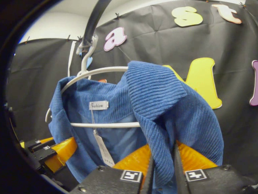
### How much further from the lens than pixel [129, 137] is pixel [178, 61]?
approximately 32.4cm

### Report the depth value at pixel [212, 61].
approximately 38.9cm

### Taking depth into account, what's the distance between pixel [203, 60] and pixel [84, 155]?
approximately 62.7cm

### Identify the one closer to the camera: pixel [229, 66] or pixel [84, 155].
pixel [84, 155]

